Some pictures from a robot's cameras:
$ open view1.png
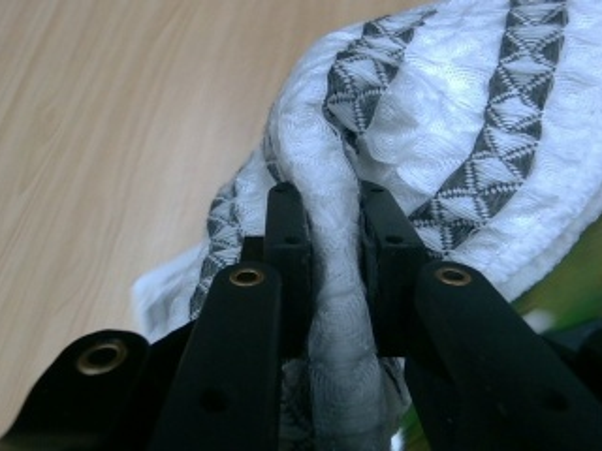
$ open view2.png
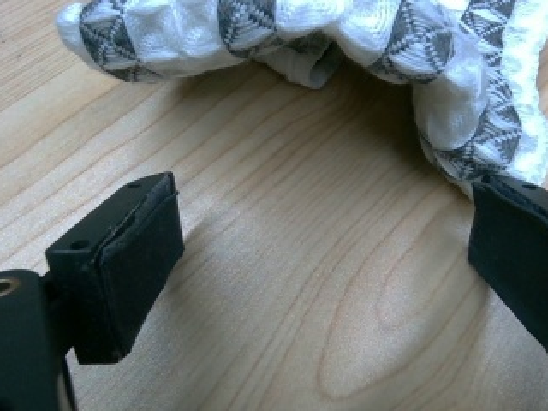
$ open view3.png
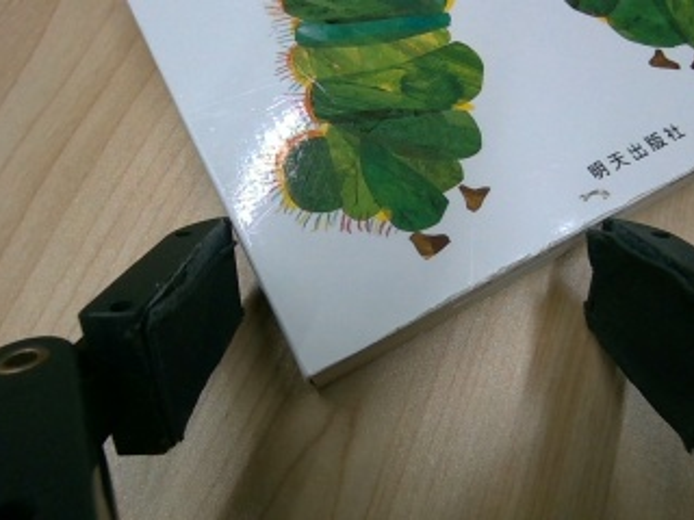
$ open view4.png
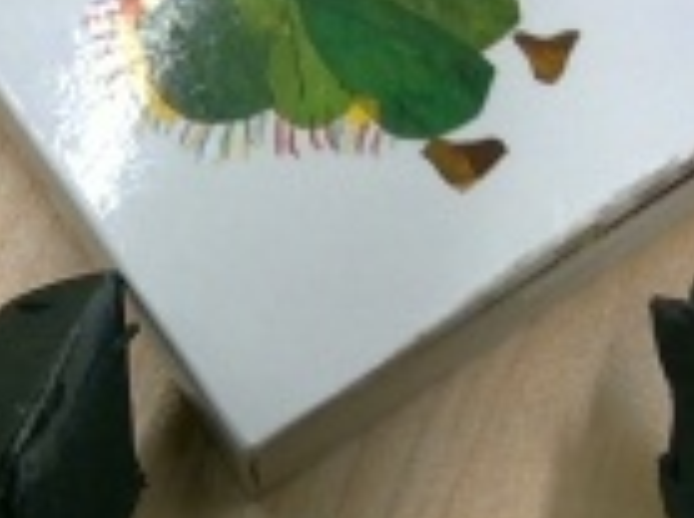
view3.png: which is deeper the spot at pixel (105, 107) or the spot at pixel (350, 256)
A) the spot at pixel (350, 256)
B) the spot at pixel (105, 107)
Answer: B)
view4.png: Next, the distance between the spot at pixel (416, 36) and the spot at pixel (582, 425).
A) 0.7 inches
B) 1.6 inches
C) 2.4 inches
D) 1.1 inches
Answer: B)
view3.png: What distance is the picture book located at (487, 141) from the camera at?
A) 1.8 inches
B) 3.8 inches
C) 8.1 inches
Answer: B)
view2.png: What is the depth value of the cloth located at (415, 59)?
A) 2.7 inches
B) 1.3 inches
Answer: A)
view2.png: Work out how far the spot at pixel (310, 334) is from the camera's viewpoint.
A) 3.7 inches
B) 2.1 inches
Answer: A)
